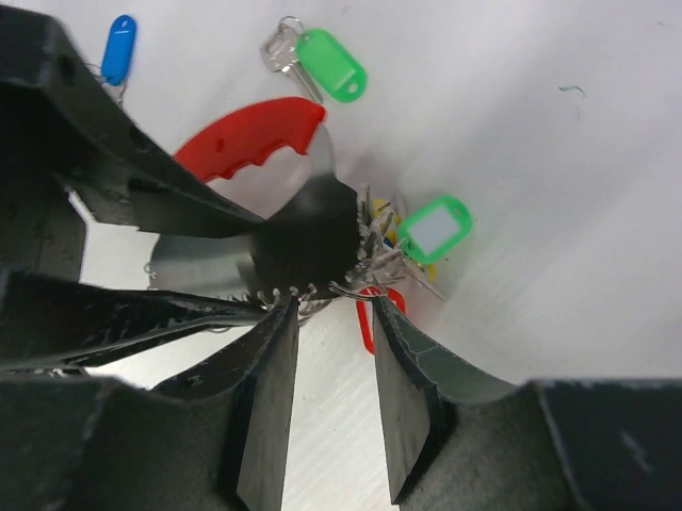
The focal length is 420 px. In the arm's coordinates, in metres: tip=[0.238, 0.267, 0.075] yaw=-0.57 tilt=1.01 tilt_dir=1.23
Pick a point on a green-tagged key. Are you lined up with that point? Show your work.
Green-tagged key: pixel (330, 64)
Spot straight below the gripper: (335, 303)
Gap right in the image ≈ -0.024 m
Gap up in the image ≈ 0.124 m
Image right, in the arm's axes = (cos(yaw), sin(yaw)) = (cos(-0.57), sin(-0.57)) = (0.842, -0.540)
Image up, in the arm's axes = (-sin(yaw), cos(yaw)) = (0.540, 0.842)
Move = gap right * image right + gap up * image up = -0.024 * (0.842, -0.540) + 0.124 * (0.540, 0.842) = (0.047, 0.117) m
Target = tip + move = (0.238, 0.267) + (0.047, 0.117) = (0.285, 0.384) m
Length of the move = sqrt(0.047^2 + 0.117^2) = 0.126 m
Lined up (within 0.02 m)? 0.126 >= 0.02, so no
